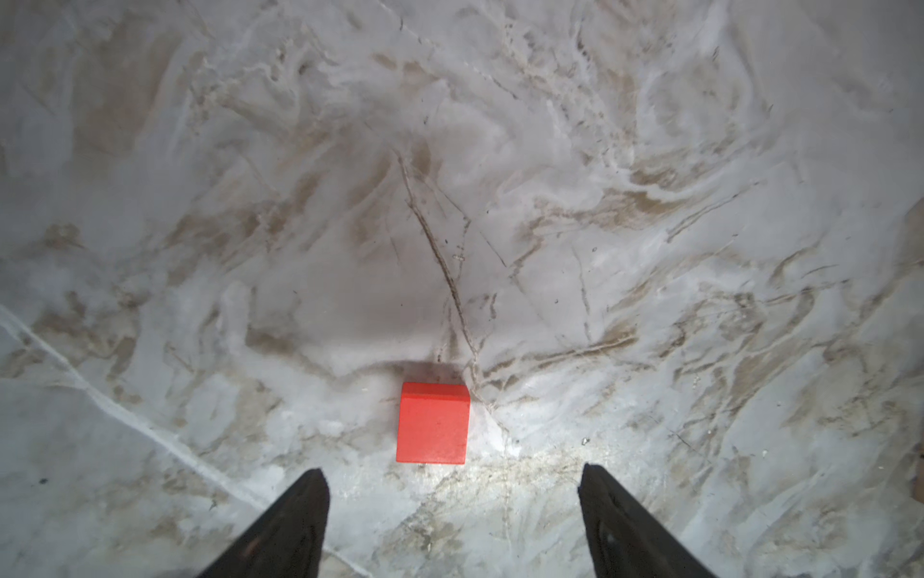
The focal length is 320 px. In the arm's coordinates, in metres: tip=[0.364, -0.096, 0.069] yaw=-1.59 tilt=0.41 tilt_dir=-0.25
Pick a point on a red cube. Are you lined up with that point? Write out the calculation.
Red cube: at (433, 423)
Spot straight below the gripper: (442, 421)
Error right in the picture ~ -0.004 m
Error up in the picture ~ 0.000 m
Picture right, in the arm's axes = (cos(yaw), sin(yaw)) = (cos(-1.59), sin(-1.59)) = (-0.019, -1.000)
Picture up, in the arm's axes = (-sin(yaw), cos(yaw)) = (1.000, -0.019)
Move = error right * picture right + error up * picture up = -0.004 * (-0.019, -1.000) + 0.000 * (1.000, -0.019) = (0.000, 0.004) m
New position = tip + move = (0.364, -0.096) + (0.000, 0.004) = (0.364, -0.092) m
Distance to move = sqrt(0.000**2 + 0.004**2) = 0.004 m
Lined up (within 0.02 m)? 0.004 < 0.02, so yes
